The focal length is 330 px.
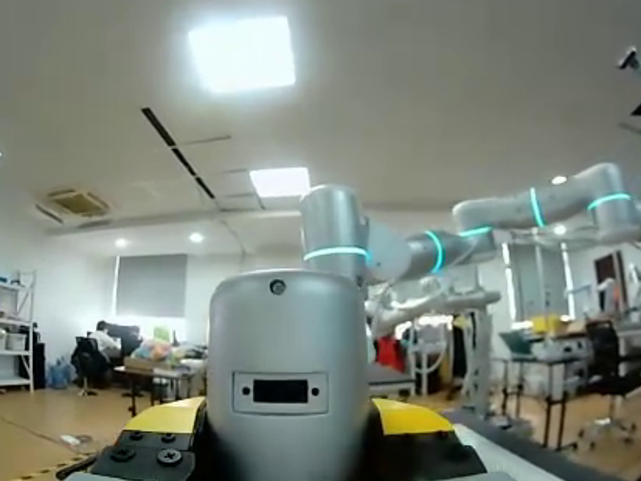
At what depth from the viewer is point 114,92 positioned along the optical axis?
1886 mm

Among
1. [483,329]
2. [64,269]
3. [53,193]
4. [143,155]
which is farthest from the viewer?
[64,269]

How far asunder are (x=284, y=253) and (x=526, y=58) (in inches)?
180.68

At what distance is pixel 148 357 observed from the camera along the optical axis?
6.368ft

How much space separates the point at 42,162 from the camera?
2414 mm

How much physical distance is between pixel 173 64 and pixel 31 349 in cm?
420.3

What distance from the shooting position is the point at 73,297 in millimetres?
4479

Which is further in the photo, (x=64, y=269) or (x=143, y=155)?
(x=64, y=269)

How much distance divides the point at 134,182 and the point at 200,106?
5.050 feet

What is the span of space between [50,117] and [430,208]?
14.760 ft

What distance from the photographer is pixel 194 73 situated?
6.277 feet

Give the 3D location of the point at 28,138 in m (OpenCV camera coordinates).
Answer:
(-2.637, -1.010, 2.021)

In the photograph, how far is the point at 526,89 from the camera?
2047 millimetres

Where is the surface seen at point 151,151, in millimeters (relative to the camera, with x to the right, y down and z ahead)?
(-1556, -860, 2702)

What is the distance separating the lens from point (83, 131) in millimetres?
2181

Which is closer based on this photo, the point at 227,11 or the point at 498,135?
the point at 227,11

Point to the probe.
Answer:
(284, 345)

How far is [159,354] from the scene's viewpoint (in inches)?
77.65
